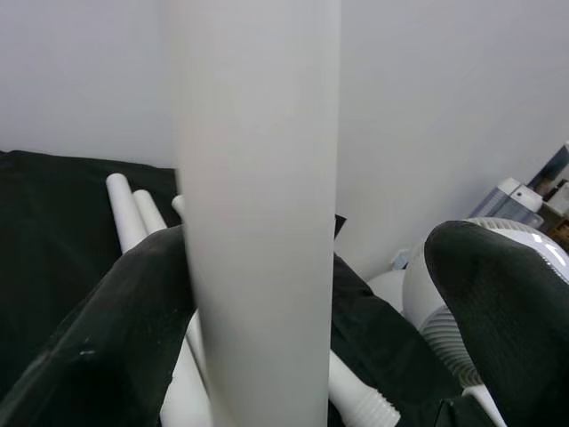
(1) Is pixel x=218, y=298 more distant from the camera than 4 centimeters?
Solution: Yes
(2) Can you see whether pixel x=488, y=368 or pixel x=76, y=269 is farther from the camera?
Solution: pixel x=76, y=269
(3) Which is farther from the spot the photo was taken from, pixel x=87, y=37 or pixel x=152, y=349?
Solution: pixel x=87, y=37
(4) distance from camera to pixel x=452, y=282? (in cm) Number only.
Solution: 8.6
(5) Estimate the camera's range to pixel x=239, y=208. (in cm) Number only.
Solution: 7.2
